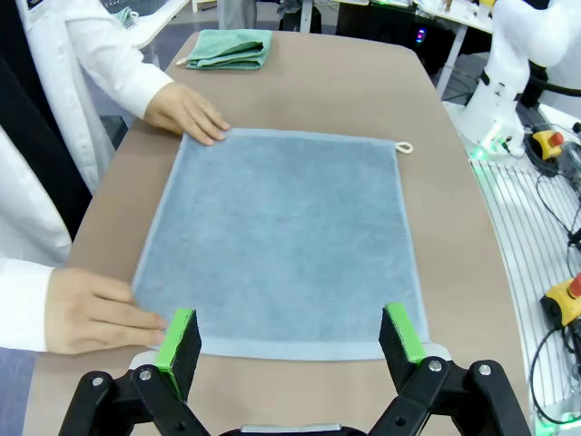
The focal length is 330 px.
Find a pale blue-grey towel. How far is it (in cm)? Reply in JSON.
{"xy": [281, 236], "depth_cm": 40.5}
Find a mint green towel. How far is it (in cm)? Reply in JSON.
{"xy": [227, 47], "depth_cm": 65.5}
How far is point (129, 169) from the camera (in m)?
0.461
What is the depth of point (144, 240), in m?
0.391
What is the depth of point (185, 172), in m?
0.460
